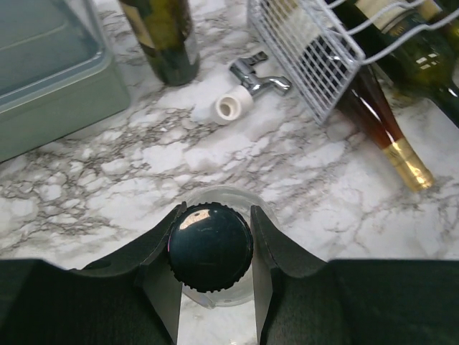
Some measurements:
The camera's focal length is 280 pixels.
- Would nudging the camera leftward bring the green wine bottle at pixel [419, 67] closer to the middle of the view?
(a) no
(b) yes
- (a)
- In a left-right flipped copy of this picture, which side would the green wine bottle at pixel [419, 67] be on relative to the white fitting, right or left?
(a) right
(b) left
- (b)
